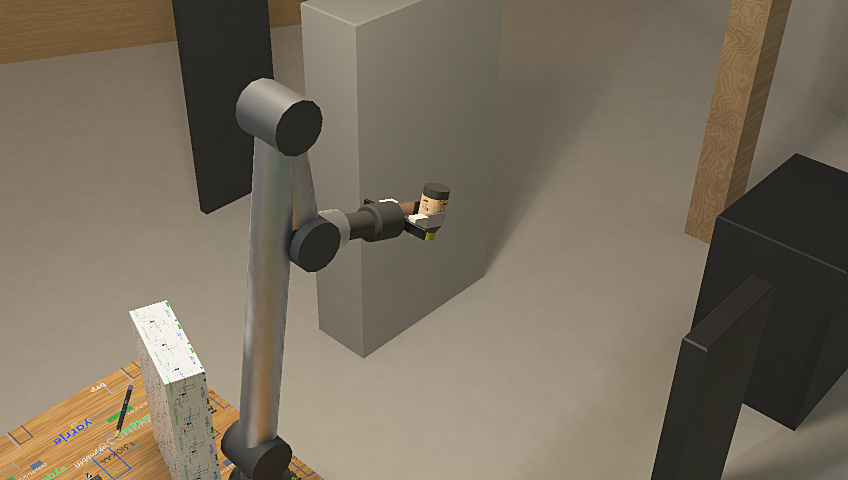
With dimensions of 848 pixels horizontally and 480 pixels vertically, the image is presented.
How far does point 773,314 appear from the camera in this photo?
2.556 m

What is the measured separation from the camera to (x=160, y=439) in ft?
5.394

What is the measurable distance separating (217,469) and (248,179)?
2.087 metres

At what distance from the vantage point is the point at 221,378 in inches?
110.37

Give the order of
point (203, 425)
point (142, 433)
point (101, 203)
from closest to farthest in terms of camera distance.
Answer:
point (203, 425) → point (142, 433) → point (101, 203)

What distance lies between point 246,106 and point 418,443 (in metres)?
1.534

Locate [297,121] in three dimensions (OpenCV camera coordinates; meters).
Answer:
(-0.161, -0.151, 1.260)

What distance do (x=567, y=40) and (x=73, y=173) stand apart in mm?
2358

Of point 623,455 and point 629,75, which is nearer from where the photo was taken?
point 623,455

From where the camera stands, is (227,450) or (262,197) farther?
(227,450)

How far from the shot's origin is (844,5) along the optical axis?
399.8cm

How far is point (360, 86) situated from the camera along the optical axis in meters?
2.375

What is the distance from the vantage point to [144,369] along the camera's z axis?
157.7 cm

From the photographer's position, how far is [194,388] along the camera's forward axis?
145.2cm

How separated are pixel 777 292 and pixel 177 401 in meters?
1.658

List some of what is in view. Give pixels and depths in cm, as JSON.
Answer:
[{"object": "box", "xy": [175, 394], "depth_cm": 144.0}, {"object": "bottle", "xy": [433, 203], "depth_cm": 159.8}]

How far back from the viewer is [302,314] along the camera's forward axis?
3.039 metres

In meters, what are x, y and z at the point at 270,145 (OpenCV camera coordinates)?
(-0.198, -0.122, 1.275)
